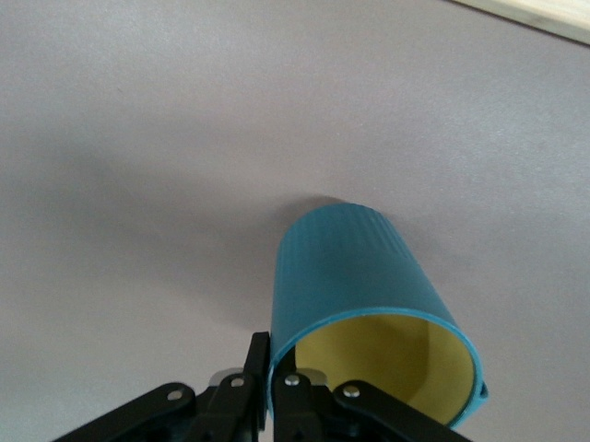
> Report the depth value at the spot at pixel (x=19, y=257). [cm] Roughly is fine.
26
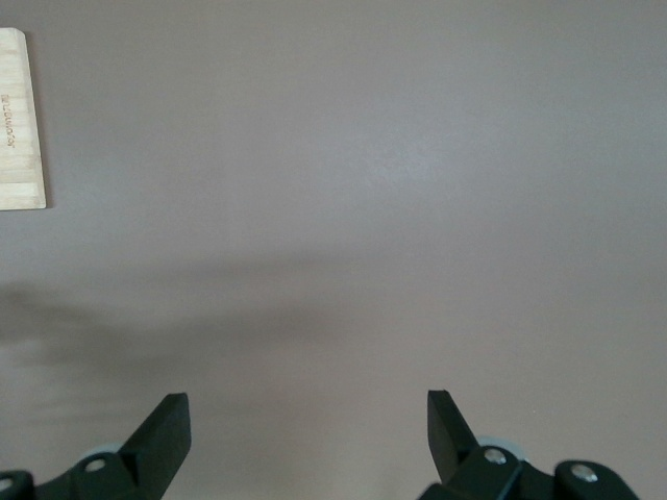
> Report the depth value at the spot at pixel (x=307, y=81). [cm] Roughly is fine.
56
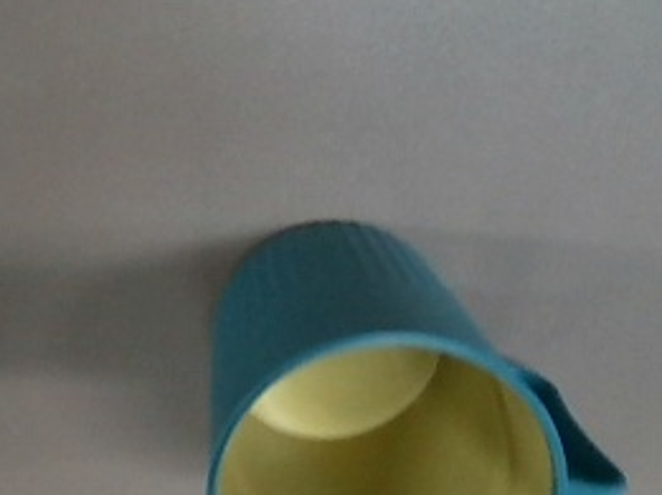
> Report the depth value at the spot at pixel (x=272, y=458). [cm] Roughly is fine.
30
